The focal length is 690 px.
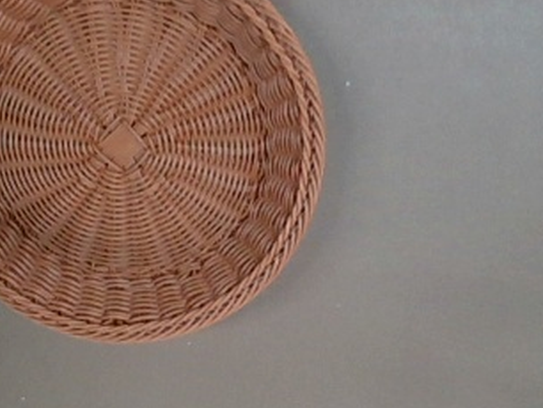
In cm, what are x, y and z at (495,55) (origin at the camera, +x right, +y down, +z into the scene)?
(16.4, -11.0, 54.7)

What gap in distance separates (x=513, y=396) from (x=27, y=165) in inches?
17.82

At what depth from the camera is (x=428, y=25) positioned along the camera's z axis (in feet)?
1.761

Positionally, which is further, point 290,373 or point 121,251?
point 290,373

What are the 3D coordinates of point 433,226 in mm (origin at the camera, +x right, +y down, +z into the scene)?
(127, 18, 576)

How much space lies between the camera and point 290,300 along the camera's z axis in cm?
58.1

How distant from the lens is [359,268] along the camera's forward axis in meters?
0.580

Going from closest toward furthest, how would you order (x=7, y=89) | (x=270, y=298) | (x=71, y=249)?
(x=7, y=89) < (x=71, y=249) < (x=270, y=298)

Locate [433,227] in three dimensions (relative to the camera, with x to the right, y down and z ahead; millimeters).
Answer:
(127, 20, 577)

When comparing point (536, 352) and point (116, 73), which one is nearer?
point (116, 73)

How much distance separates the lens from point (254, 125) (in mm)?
530

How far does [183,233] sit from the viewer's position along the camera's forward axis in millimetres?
543

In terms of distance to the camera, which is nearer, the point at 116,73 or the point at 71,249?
the point at 116,73

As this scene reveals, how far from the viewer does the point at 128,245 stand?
54.2 centimetres

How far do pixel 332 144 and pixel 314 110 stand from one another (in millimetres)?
71

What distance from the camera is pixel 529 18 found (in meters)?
0.543

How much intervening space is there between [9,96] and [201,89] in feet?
0.482

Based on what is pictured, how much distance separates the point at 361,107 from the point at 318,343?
0.200 m

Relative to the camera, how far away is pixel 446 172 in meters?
0.566

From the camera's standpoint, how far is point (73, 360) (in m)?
0.579

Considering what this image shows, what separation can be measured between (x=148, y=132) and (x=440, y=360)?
31.4cm

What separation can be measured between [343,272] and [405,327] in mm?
73

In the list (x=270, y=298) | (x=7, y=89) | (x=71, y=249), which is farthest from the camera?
(x=270, y=298)
